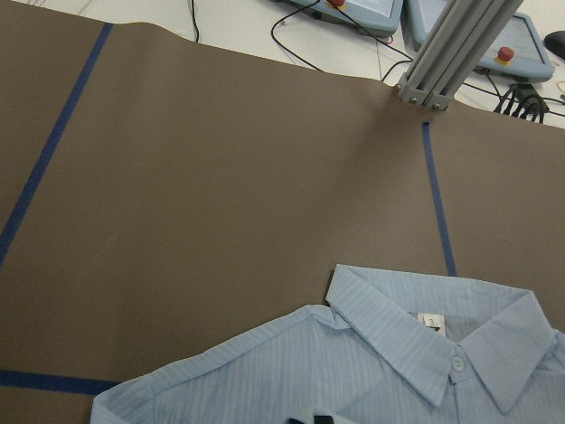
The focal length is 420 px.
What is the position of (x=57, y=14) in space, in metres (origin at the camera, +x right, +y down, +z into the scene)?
(-0.261, -0.230, 0.486)

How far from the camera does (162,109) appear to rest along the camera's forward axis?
1.458ft

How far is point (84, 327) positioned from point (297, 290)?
0.172 m

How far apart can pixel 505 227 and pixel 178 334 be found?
0.368 metres

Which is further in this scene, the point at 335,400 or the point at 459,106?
the point at 459,106

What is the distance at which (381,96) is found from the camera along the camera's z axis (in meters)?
0.539

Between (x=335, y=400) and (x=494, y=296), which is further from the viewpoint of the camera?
(x=494, y=296)

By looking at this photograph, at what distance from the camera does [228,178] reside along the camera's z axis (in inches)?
16.41

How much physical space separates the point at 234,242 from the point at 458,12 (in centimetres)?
33.4

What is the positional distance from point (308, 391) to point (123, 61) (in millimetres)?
390

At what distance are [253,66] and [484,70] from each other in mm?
524

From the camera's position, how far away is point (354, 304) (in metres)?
0.364

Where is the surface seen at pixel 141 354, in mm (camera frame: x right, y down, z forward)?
(-105, 106, 312)

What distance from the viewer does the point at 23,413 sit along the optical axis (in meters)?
0.276

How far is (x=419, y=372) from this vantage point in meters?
0.344

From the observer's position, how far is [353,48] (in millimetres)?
768

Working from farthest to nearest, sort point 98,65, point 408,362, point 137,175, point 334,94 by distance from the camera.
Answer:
point 334,94 > point 98,65 > point 137,175 > point 408,362

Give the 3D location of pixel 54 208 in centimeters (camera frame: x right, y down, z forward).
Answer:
(-19.4, -0.3, 35.8)

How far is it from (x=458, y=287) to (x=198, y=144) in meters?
0.294

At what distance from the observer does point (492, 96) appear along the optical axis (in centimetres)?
78.7

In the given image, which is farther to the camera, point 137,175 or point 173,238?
point 137,175

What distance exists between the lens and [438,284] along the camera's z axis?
0.403 metres

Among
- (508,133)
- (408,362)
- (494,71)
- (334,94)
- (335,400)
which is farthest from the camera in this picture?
(494,71)
